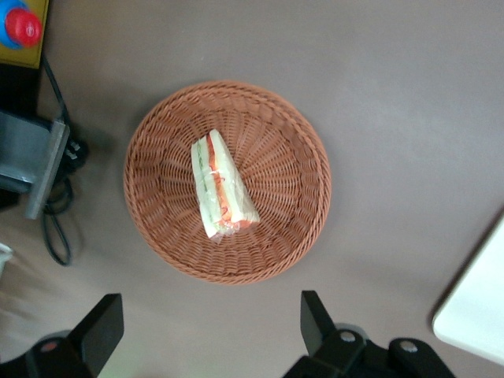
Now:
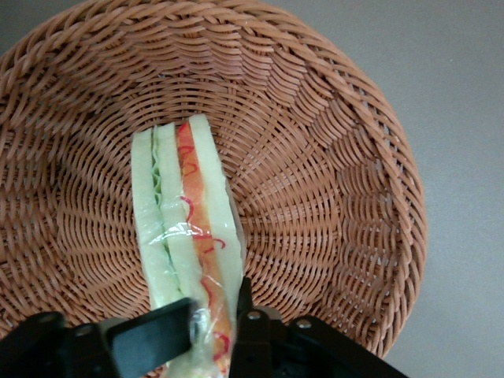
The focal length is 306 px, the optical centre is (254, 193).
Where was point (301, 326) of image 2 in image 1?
on the gripper
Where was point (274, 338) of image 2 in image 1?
on the gripper
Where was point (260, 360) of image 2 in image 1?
on the gripper
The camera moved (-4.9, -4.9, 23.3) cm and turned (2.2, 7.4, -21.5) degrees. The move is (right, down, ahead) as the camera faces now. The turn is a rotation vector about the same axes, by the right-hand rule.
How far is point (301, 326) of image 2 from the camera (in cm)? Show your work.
Same point in image 1: it moves with the camera, so can't triangulate
Depth ≈ 11.0 cm
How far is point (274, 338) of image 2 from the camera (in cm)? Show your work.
Same point in image 1: it moves with the camera, so can't triangulate
Depth ≈ 11.1 cm
